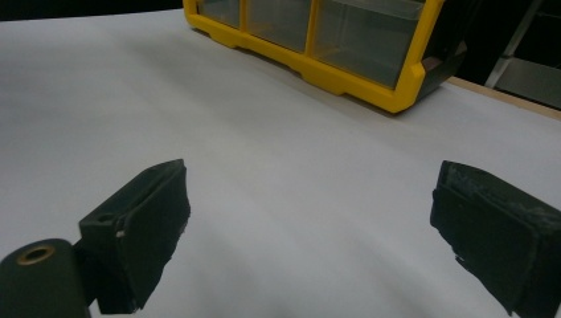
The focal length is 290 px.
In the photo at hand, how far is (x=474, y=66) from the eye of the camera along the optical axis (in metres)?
1.29

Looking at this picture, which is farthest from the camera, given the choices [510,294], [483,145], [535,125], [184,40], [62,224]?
[184,40]

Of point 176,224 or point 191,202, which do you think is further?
point 191,202

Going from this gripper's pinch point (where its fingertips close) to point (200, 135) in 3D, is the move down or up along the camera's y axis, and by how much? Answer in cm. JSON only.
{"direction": "up", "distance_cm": 2.6}

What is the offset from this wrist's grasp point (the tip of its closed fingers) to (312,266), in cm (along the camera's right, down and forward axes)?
(0.9, 5.3, 4.5)

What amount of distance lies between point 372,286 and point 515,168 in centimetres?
18.4

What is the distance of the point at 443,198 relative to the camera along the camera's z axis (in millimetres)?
83

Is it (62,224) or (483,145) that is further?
(483,145)

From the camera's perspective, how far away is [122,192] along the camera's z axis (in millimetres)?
72

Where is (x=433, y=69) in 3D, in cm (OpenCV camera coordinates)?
(15.1, -8.7, 28.1)

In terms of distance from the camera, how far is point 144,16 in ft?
1.72

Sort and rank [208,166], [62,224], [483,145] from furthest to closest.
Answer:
[483,145] > [208,166] > [62,224]

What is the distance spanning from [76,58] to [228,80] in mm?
196

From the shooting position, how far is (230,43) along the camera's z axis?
0.42m

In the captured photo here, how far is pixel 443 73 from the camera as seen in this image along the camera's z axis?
316 mm

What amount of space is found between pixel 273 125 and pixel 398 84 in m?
0.12

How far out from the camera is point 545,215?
6.0 cm

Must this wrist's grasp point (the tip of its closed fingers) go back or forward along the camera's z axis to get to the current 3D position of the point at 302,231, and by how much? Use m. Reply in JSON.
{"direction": "forward", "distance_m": 0.063}

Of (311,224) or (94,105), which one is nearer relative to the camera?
(311,224)

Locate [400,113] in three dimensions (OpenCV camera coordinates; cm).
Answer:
(12.7, -4.8, 30.2)

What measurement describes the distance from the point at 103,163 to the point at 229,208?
10.3 centimetres

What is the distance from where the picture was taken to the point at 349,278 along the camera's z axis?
6.02 inches

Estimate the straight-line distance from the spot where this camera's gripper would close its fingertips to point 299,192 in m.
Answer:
0.09

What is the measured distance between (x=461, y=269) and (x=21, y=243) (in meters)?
0.24

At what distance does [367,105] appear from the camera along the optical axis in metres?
0.31

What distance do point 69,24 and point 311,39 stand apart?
407 mm

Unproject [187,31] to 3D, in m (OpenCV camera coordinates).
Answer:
(-0.153, -0.210, 0.473)
